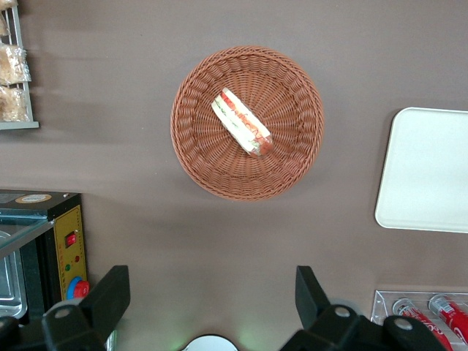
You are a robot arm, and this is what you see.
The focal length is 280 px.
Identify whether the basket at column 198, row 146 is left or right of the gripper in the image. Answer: Relative to my fingers, the basket is on my left.
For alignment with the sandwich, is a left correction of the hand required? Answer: no
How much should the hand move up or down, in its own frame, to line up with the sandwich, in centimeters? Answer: Relative to where the jaws point in the wrist view, the sandwich is 9.3 cm up.
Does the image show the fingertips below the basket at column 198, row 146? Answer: Yes.
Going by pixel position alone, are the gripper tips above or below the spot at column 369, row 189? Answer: The gripper tips appear below the spot at column 369, row 189 in the 2D image.
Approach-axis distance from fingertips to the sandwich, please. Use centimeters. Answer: For the fingertips to be even with the sandwich, the arm must advance 35.3 cm.
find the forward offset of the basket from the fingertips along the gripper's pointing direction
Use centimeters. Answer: Along where the gripper points, the separation between its tips and the basket is 44.1 cm.
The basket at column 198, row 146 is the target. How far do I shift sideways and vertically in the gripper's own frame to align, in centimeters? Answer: The alignment correction needed for the basket at column 198, row 146 in the gripper's frame is 6.3 cm left and 4.8 cm up.
